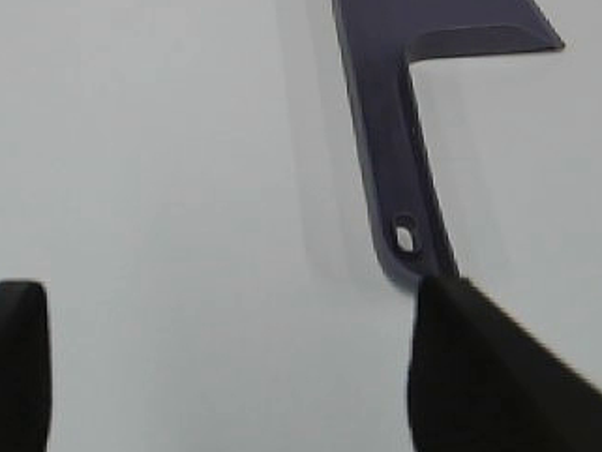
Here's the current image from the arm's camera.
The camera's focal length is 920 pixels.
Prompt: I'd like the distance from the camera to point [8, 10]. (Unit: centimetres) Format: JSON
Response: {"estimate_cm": 49.4}

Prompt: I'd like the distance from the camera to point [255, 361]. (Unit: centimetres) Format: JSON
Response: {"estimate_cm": 39.5}

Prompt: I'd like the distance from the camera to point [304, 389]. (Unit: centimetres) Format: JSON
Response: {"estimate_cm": 39.0}

